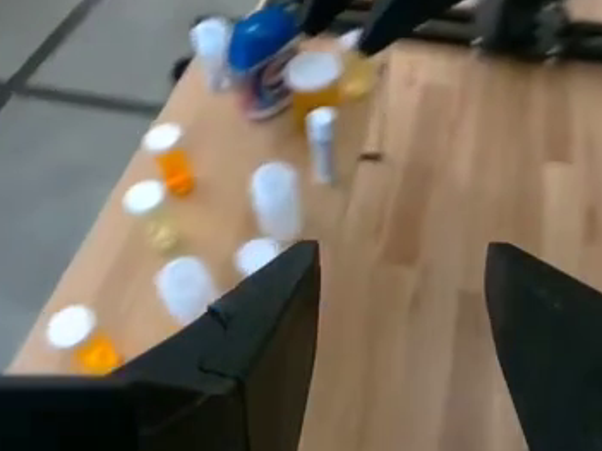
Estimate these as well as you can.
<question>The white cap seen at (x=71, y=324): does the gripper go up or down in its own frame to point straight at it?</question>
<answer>down</answer>
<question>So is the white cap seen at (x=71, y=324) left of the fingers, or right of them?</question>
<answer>left</answer>
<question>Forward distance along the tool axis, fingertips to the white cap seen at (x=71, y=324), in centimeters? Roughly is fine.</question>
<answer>18 cm</answer>
